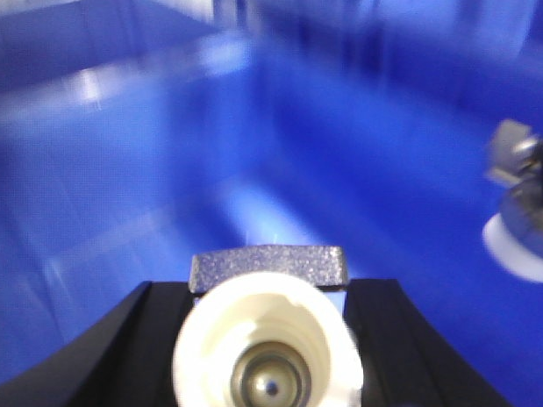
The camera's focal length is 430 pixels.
Q: Tell me the distance from the camera to the spot at 360,124. (in inches) A rough figure will do.
A: 15 in
Q: Which object has the greater depth, the blue plastic box seen at 166,168 or the spot at 9,393?
A: the blue plastic box seen at 166,168
Q: Estimate depth: the white round plastic valve seen at 266,325. (in inches) A rough figure will do.
A: 4 in
Q: How far does the white round plastic valve seen at 266,325 sit from the blue plastic box seen at 166,168, in inches? A rough figure will do.
A: 15 in
Q: The spot at 241,123 or the spot at 140,143: which one is nearer the camera?
A: the spot at 140,143
Q: Tell me how far into the scene the spot at 57,253 sits, measured from the camera. (in inches) A rough figure will do.
A: 17 in
Q: Estimate the camera's range to the spot at 324,154. (in inches) A rough figure will do.
A: 18 in
Q: What's the distance from my viewpoint to the spot at 403,111, in inches? A rough figure will do.
A: 14 in
